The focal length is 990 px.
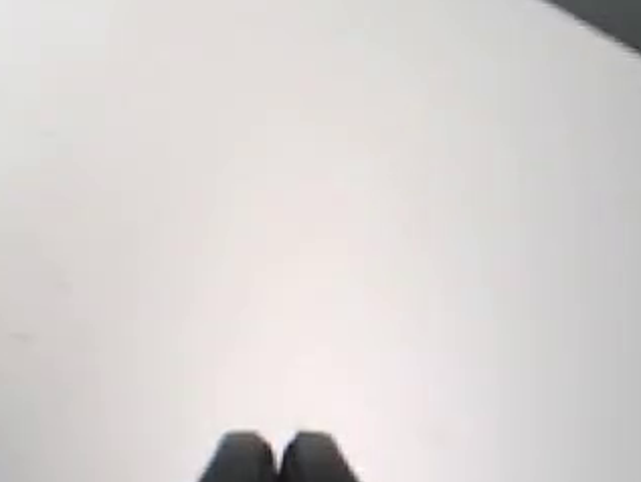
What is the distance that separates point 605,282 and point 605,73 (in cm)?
9.1

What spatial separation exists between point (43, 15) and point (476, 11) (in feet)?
0.586

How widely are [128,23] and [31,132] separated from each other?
0.060 meters

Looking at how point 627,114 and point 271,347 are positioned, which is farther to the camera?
point 627,114

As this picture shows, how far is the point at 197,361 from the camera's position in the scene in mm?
368

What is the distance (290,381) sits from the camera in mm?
371

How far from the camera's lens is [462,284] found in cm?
39.2

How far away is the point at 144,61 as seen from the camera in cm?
39.9

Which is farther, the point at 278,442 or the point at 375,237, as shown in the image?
the point at 375,237

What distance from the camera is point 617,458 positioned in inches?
14.94

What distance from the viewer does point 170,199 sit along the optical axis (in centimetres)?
38.4

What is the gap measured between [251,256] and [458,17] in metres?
0.137

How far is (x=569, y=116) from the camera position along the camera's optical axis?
0.420 meters

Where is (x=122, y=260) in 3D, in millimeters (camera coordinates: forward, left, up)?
(375, 75, -7)

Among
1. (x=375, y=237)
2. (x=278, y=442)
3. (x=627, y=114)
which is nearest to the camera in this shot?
(x=278, y=442)

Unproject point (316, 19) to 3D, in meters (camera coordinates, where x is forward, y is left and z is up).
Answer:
(0.416, 0.002, 0.091)

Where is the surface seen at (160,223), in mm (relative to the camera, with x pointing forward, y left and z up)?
(381, 62, 7)

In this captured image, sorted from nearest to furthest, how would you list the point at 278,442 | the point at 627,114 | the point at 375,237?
the point at 278,442 → the point at 375,237 → the point at 627,114

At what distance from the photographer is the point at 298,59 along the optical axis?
41.0cm

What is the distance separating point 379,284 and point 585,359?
84 mm

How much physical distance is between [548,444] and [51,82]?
237 mm

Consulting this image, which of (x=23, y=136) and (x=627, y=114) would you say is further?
(x=627, y=114)

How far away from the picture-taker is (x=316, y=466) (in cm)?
10.4
